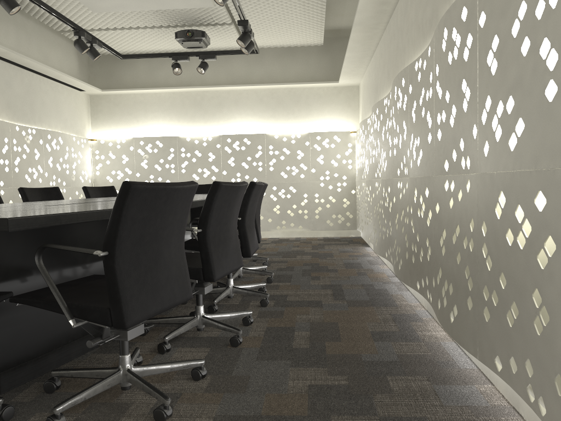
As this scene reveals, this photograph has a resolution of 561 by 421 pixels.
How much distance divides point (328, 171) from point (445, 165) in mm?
4130

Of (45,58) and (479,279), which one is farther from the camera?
(45,58)

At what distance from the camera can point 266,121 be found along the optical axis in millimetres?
6592

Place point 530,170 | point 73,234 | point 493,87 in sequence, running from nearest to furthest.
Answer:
point 530,170
point 493,87
point 73,234

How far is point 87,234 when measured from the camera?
86.2 inches

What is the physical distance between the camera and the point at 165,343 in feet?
7.01

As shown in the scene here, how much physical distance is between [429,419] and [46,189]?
11.2ft

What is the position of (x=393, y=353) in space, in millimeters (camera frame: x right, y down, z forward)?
(486, 613, 2087)

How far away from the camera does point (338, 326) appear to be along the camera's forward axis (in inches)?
98.2

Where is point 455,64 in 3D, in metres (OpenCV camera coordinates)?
(0.68, -0.56, 1.88)

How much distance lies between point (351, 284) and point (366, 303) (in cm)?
58

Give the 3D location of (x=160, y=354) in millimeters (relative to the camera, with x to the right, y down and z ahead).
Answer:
(-524, 632, 2128)

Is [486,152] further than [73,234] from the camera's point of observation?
No

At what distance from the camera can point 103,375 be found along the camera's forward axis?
1726 millimetres

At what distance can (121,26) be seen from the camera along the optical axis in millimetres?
5297

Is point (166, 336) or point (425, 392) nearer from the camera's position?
point (425, 392)

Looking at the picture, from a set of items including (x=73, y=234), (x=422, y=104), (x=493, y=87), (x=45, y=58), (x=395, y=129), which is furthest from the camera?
(x=45, y=58)

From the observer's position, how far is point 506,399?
162 centimetres

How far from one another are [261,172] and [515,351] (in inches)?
207

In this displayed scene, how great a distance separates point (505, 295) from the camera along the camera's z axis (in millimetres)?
1449

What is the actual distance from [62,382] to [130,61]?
567 cm

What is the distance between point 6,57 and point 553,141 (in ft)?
16.5

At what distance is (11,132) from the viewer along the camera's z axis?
16.0 feet
